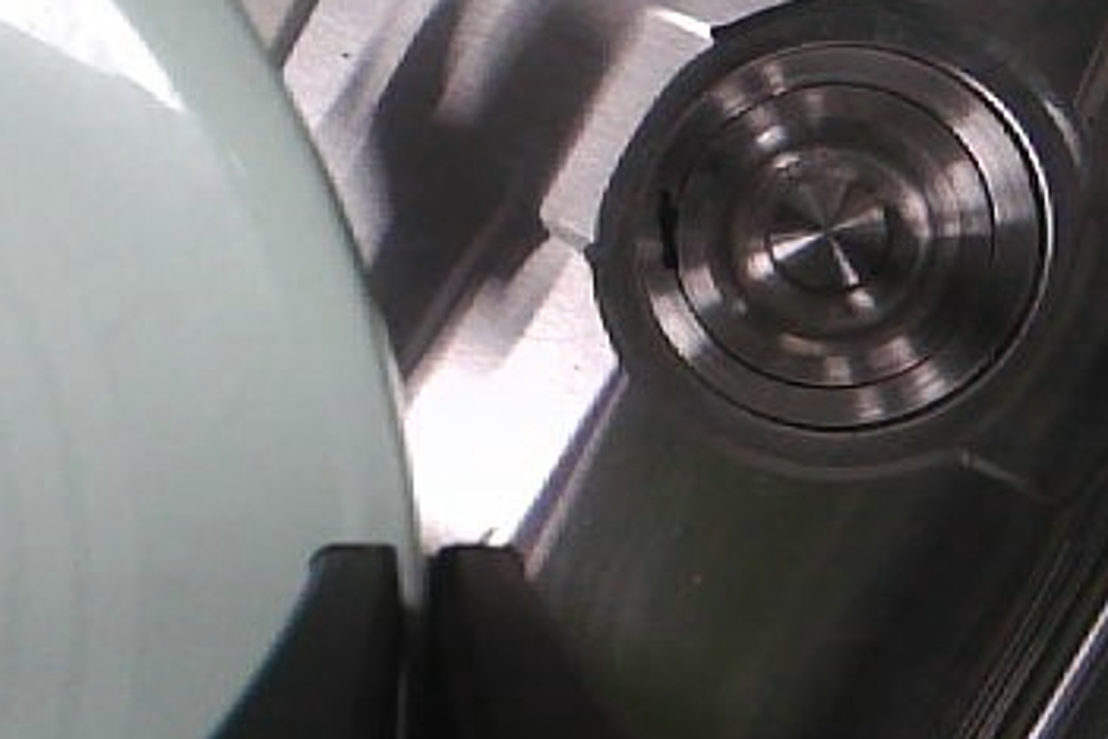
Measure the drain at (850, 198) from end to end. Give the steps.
Physical size ≈ 12.0 cm
Endpoints: (712, 416), (955, 35)
Size in pixels = sqrt((955 - 712)^2 + (416 - 35)^2) = 452 px
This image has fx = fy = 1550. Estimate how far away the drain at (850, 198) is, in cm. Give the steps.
Distance = focal length * physical size / size in pixels = 1550 * 12.0 / 452 = 41.2 cm
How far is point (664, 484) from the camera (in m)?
0.42
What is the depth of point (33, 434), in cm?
13.5
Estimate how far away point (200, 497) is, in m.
0.13
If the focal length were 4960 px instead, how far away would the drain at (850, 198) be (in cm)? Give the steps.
Distance = focal length * physical size / size in pixels = 4960 * 12.0 / 452 = 131.7 cm
